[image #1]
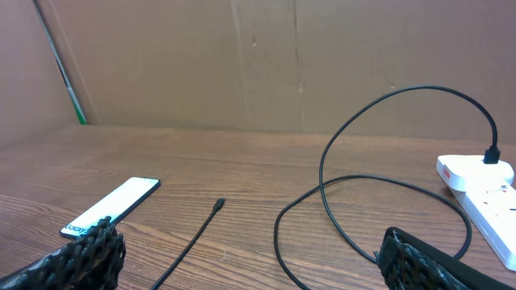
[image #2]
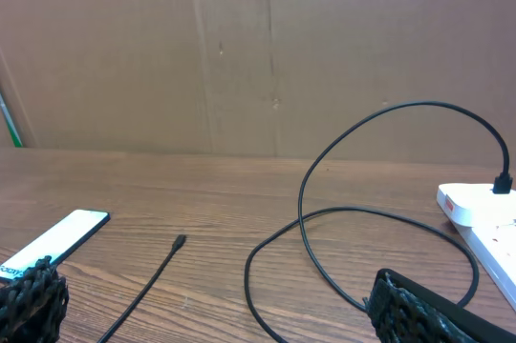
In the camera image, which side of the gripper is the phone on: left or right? left
